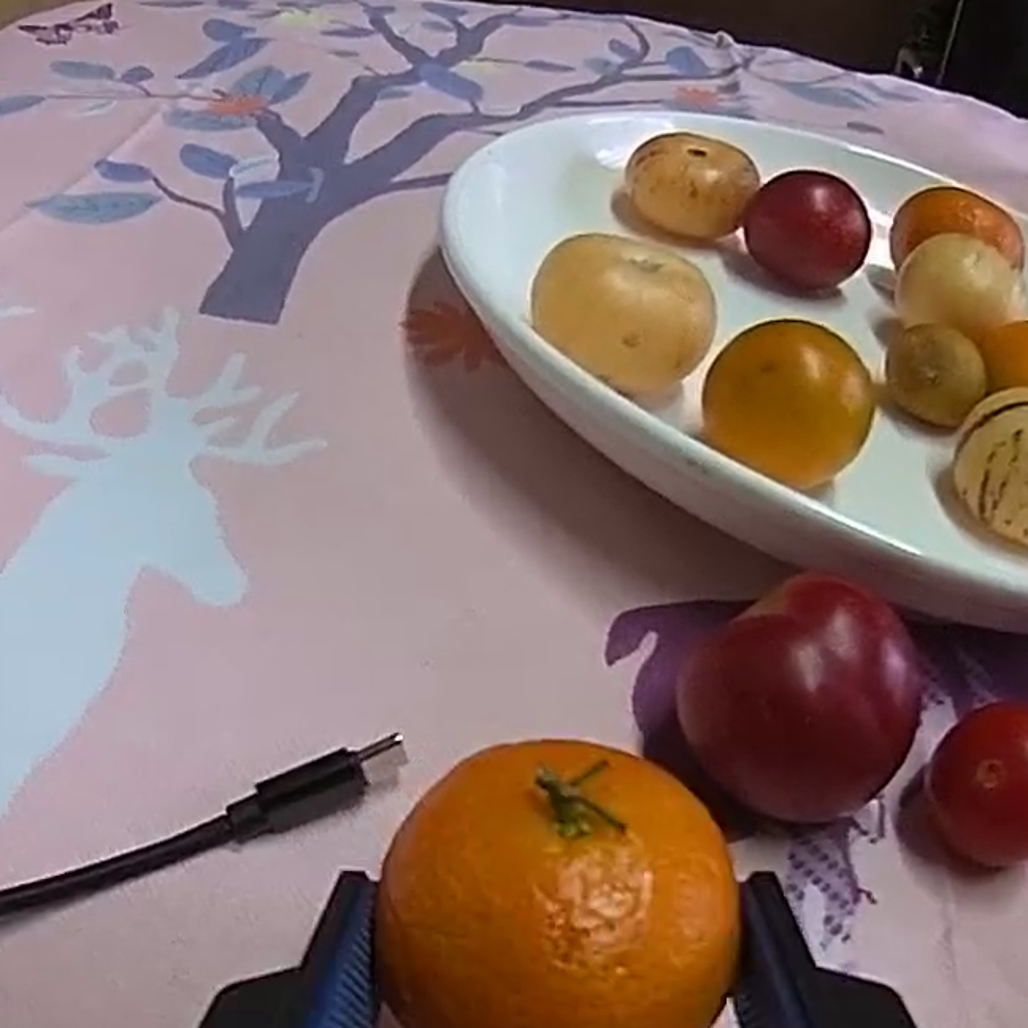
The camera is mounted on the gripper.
### Does reaching the orange tangerine at (557, 925) with the camera take a longer move than reaching the large red fruit at (800, 695)?
no

### If the orange tangerine at (557, 925) is pushed straight away from the large red fruit at (800, 695), which way does the orange tangerine at (557, 925) slide in the image, right or left?
left

### Using only one horizontal arrow key, which one, right or left, walks a crosshair from the orange tangerine at (557, 925) onto the large red fruit at (800, 695)?
right

### For the large red fruit at (800, 695) and the orange tangerine at (557, 925) to be equally far from the camera by moving only the orange tangerine at (557, 925), should the orange tangerine at (557, 925) go away from the camera or toward the camera?
away from the camera

